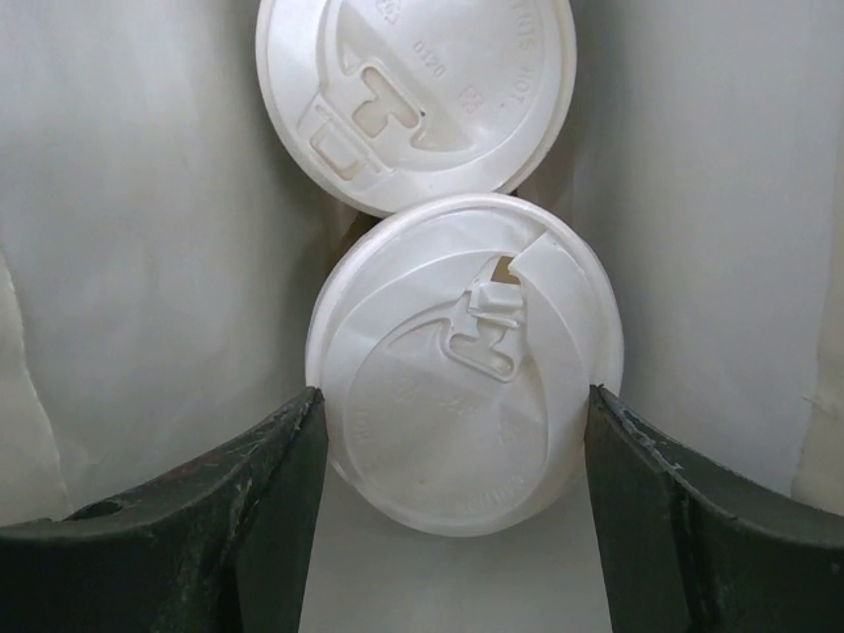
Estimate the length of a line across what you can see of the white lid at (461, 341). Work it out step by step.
True size: about 8.5 cm
Endpoints: (422, 206), (514, 522)
Size in the image = sqrt((514 - 422)^2 + (522 - 206)^2) = 329 px
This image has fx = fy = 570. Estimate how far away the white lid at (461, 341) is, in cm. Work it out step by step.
Distance from the camera = focal length * true size / size in the image = 570 * 8.5 / 329 = 14.7 cm
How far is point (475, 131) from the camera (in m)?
0.154
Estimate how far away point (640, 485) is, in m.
0.098
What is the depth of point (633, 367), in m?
0.181
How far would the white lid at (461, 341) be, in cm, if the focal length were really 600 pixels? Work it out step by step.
Distance from the camera = focal length * true size / size in the image = 600 * 8.5 / 329 = 15.5 cm
